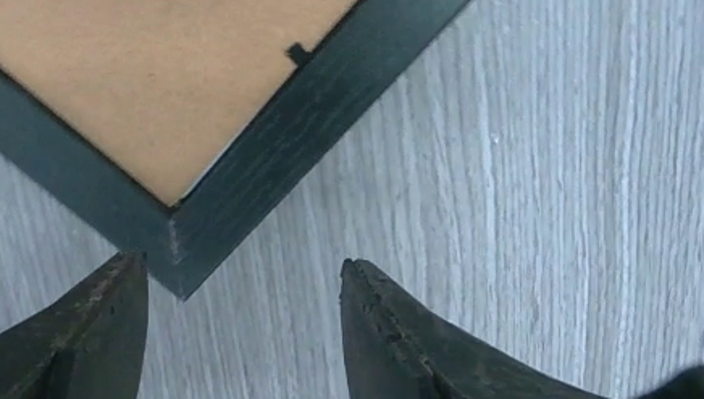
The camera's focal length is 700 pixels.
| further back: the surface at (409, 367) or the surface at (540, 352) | The surface at (540, 352). |
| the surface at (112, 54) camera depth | 16.9 cm. |
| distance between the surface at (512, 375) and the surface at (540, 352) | 14.2 cm. |
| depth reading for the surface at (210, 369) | 22.6 cm. |
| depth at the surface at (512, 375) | 8.6 cm. |
